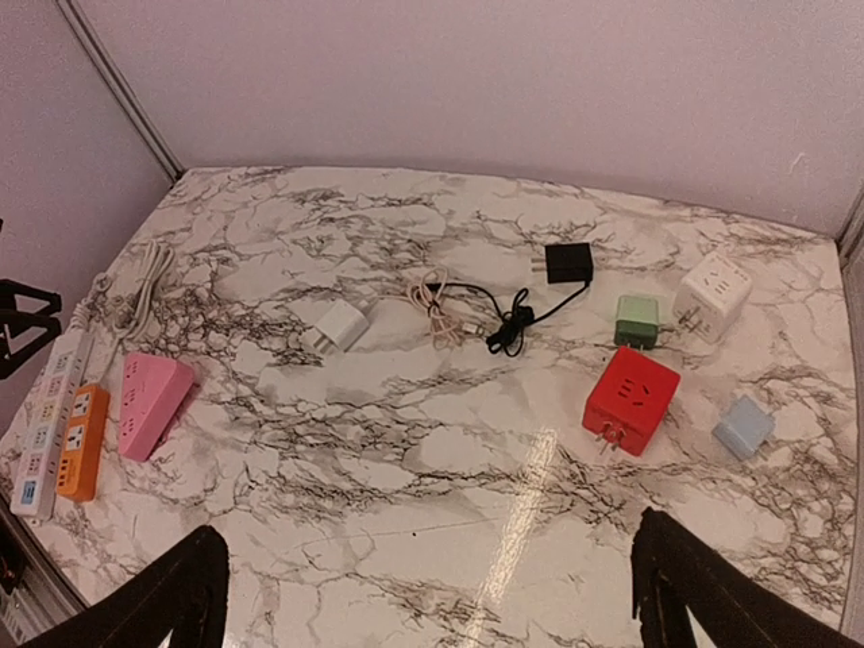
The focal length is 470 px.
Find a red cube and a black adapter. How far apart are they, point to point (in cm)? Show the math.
Red cube: at (631, 397), depth: about 33.1 cm
Black adapter: at (569, 262), depth: about 45.9 cm
Difference across the image: about 11.9 cm
Depth difference = 45.9 - 33.1 = 12.8 cm
Distance = sqrt(difference across the image^2 + depth difference^2) = sqrt(11.9^2 + 12.8^2) = 17.5 cm
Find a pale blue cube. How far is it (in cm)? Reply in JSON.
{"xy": [745, 425], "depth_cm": 32.0}
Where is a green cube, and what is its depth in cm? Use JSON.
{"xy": [637, 320], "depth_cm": 40.2}
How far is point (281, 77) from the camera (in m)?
0.602
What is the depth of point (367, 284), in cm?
54.1
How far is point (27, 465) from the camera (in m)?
0.474
